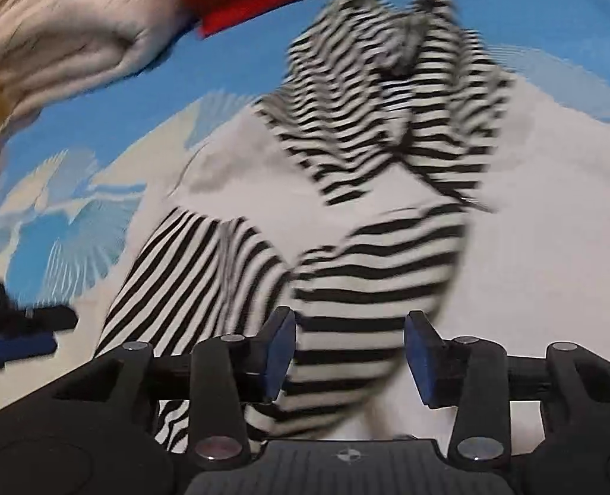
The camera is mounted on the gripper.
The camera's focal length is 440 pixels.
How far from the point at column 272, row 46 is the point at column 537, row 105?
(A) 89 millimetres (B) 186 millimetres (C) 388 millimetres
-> (C) 388 millimetres
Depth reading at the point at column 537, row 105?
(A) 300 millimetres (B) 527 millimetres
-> (A) 300 millimetres
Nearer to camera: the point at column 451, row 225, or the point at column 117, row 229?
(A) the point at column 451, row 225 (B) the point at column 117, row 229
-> (A) the point at column 451, row 225
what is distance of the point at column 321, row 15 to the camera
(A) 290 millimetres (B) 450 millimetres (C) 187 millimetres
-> (B) 450 millimetres
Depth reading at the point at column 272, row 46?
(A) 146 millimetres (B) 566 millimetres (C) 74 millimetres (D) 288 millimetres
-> (B) 566 millimetres
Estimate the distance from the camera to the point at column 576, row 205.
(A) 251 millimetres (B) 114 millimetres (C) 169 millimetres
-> (A) 251 millimetres
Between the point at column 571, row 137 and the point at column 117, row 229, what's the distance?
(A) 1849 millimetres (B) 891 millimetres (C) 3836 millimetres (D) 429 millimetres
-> (D) 429 millimetres
